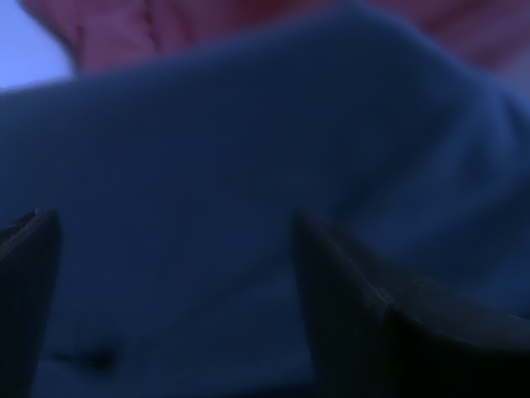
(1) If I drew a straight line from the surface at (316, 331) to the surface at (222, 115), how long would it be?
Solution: 8.6 centimetres.
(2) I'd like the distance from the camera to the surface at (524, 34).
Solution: 44.3 centimetres.
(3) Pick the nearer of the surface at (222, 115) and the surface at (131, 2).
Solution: The surface at (222, 115).
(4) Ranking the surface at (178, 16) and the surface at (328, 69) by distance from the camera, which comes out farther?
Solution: The surface at (178, 16).
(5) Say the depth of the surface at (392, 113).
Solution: 17.7 centimetres.
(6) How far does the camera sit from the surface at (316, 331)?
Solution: 12.4 centimetres.
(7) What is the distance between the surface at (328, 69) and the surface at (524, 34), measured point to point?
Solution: 33.2 centimetres.
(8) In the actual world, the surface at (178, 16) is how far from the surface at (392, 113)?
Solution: 44.0 centimetres.
